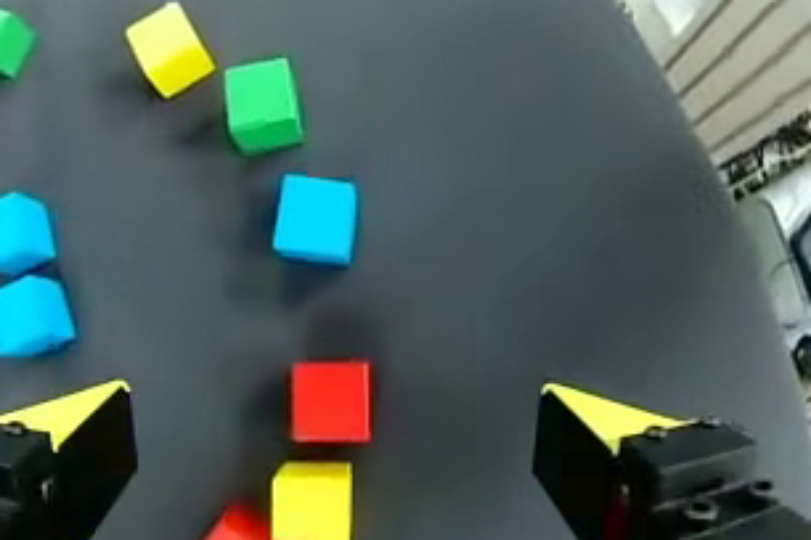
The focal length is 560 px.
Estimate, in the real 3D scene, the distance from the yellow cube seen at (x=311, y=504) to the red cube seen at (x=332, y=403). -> 43 millimeters
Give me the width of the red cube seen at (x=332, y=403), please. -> 31 millimeters
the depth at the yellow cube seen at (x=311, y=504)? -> 193 millimeters
